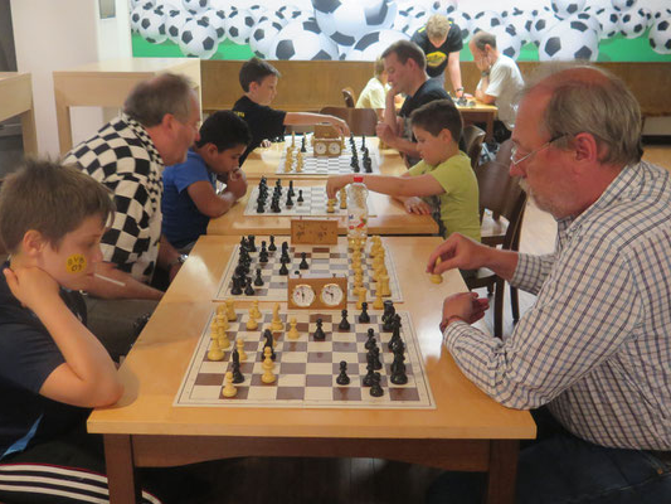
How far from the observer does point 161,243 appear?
2.71m

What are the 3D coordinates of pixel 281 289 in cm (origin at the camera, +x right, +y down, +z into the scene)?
(-14, 10, 197)

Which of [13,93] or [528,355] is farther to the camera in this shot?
[13,93]

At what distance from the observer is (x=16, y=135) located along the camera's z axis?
7.10 meters

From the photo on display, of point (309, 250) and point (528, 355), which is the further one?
point (309, 250)

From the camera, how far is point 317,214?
275 cm

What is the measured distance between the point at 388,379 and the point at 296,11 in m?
7.25

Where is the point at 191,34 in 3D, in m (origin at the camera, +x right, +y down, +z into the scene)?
(-1.59, -2.40, 8.10)

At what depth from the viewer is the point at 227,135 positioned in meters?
2.85

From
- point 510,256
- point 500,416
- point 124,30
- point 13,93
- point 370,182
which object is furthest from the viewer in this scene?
point 124,30

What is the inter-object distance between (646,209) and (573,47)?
7463 millimetres

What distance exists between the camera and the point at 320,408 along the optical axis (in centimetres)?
137

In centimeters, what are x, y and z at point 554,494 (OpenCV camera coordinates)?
(45, 49, 152)

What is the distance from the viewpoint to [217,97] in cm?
821

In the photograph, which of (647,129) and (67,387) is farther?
(647,129)

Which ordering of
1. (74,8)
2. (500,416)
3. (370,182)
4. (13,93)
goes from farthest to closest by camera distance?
(74,8) > (13,93) > (370,182) > (500,416)

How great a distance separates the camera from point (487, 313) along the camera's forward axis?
3801 mm

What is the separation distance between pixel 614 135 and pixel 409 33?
23.3 feet

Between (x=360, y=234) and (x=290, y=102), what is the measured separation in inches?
245

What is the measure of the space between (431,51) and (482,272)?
11.4ft

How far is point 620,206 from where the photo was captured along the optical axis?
1.44m

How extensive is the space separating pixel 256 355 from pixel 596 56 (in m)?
7.81

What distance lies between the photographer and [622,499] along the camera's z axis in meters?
1.49
